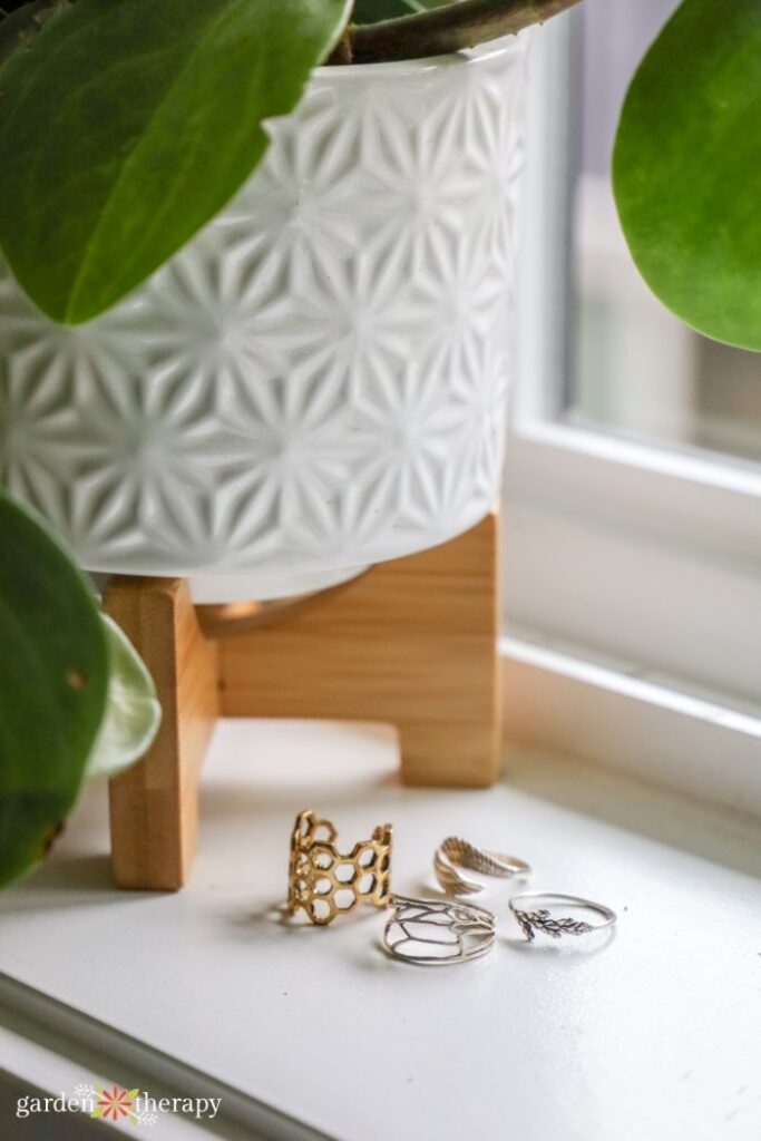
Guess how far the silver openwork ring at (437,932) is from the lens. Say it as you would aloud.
Forty-six centimetres.
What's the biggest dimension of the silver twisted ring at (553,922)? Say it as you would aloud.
Two centimetres.
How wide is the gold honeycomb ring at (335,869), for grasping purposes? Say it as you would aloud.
Two centimetres.
